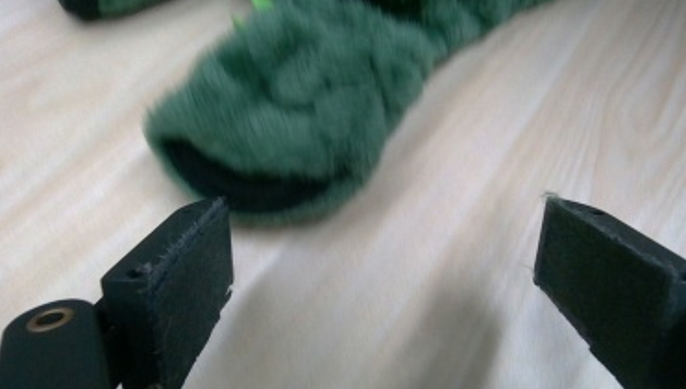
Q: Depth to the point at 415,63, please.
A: Approximately 5.2 inches
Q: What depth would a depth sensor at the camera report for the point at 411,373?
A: Approximately 4.1 inches
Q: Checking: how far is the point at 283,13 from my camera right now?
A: Approximately 4.9 inches
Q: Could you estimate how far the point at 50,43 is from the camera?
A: Approximately 6.2 inches
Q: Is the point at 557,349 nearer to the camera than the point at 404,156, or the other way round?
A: The point at 557,349
